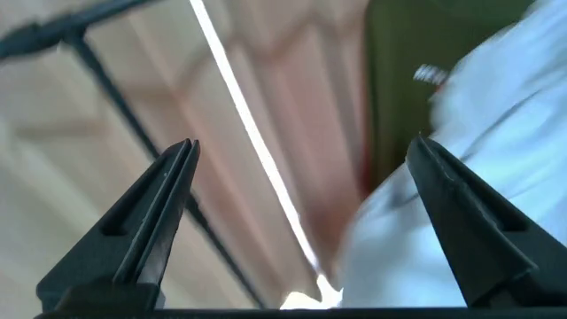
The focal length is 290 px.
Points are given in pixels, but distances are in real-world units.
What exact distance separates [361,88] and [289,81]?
19.1 centimetres

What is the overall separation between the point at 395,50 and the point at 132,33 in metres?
0.49

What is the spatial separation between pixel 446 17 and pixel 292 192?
484 millimetres

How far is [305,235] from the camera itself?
2.761ft

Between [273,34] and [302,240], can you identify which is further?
[302,240]

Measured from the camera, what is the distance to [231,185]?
2.474 ft

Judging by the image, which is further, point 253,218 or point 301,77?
point 253,218

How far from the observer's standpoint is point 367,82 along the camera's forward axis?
0.70 m

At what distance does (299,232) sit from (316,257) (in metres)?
0.15

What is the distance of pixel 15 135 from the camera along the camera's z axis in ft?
1.69

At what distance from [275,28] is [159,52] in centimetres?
22.5

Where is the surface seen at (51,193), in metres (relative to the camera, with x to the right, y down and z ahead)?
(-0.469, 0.070, 0.596)

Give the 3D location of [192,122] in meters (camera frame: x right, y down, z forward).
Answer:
(-0.188, -0.082, 0.635)

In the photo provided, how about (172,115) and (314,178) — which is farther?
(314,178)

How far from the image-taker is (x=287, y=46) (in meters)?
0.59

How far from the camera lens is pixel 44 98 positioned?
50.5cm

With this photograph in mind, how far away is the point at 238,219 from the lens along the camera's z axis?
2.679 ft

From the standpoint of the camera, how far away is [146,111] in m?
0.55

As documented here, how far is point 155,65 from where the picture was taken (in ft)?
1.79

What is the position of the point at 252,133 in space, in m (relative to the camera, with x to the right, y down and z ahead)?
(-0.055, -0.057, 0.624)

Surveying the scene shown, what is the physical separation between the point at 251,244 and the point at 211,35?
611 millimetres
